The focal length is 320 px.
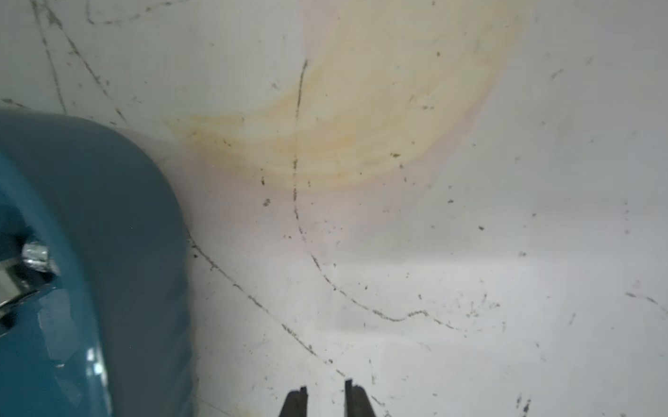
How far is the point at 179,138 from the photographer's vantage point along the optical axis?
0.124 m

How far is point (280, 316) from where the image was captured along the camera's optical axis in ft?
0.455

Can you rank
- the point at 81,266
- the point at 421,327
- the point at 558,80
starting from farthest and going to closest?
the point at 421,327 > the point at 558,80 > the point at 81,266

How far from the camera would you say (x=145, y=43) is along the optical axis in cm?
11.7

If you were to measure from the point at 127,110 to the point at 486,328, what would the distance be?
0.168m

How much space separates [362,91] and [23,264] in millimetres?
155

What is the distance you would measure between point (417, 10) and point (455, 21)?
13 mm

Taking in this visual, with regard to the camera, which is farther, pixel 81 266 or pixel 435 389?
pixel 435 389

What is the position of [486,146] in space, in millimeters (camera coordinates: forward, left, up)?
(119, -55, 21)

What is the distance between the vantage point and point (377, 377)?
143 millimetres

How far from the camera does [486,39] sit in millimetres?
112

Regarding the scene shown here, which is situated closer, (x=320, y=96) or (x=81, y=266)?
(x=81, y=266)

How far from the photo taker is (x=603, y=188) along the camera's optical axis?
0.121 meters

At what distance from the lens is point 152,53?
0.385 feet

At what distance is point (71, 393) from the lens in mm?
153

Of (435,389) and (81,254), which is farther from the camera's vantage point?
(435,389)

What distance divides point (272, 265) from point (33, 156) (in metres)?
0.084

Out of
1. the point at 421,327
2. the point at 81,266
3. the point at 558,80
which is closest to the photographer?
the point at 81,266

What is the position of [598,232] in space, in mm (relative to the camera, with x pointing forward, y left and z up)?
(125, -100, -9)

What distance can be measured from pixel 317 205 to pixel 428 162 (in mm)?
45

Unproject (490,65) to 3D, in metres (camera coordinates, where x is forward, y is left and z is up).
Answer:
(0.114, -0.053, 0.045)

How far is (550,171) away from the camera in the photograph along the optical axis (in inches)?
4.74

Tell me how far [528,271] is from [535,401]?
6.1cm
